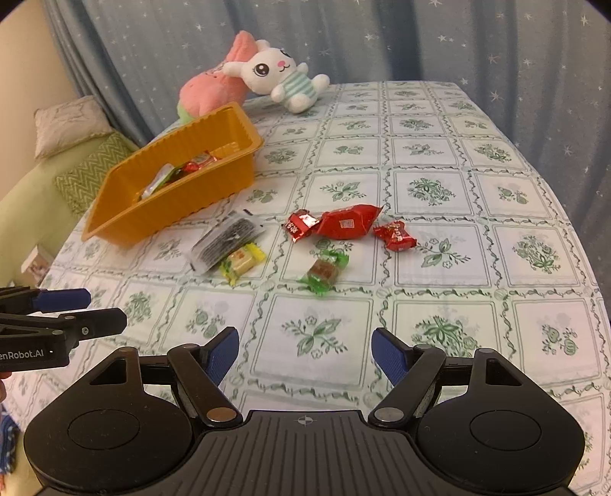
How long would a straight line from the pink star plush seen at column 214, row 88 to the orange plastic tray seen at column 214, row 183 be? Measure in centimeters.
About 26.3 centimeters.
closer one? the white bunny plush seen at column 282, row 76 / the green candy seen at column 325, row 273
The green candy.
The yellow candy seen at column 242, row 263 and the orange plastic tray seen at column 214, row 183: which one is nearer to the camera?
The yellow candy.
